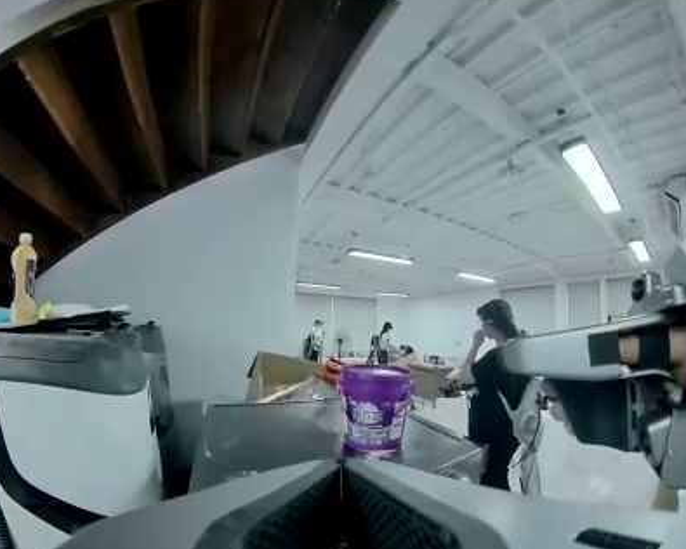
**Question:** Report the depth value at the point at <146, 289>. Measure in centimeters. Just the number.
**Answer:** 137.0

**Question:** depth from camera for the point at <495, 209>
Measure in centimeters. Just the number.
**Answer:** 304.1

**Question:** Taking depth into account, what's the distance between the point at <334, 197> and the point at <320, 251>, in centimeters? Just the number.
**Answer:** 185.5

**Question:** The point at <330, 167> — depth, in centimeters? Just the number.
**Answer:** 214.9

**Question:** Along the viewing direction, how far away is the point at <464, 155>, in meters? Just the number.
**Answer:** 2.222

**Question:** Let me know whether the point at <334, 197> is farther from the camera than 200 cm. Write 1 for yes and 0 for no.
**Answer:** 1

